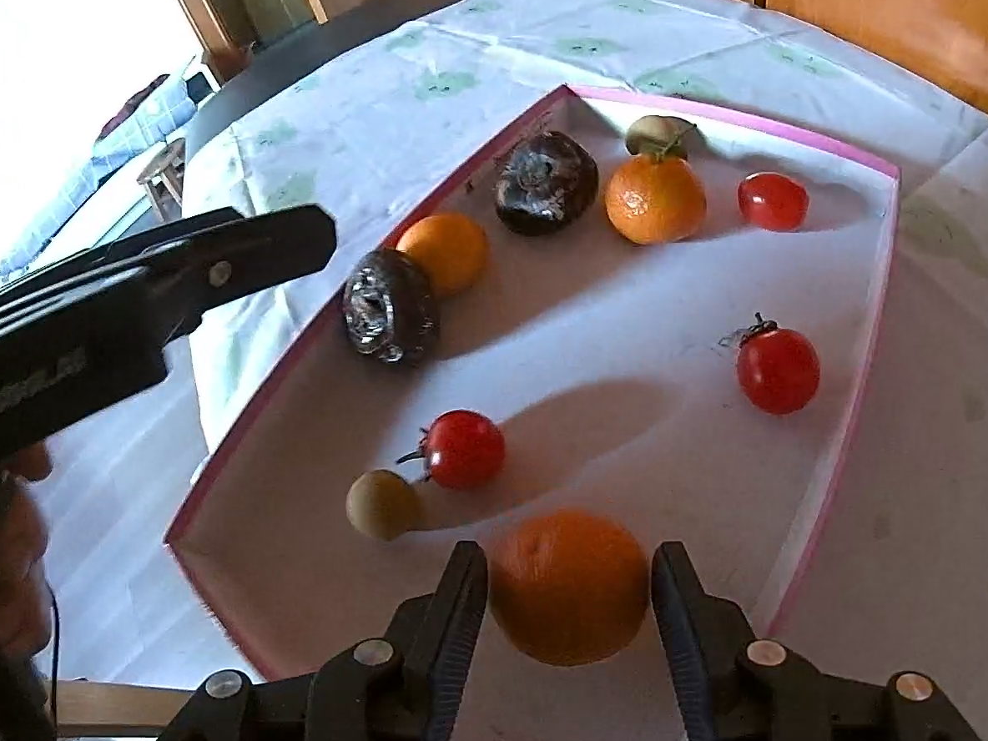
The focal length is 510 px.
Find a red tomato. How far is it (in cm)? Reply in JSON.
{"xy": [771, 203], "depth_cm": 19.4}
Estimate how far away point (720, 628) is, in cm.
8.6
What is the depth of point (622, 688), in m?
0.14
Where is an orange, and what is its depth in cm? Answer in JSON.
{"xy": [567, 575], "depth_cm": 9.9}
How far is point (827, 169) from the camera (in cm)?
20.8
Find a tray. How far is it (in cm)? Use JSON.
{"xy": [595, 345], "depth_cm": 19.3}
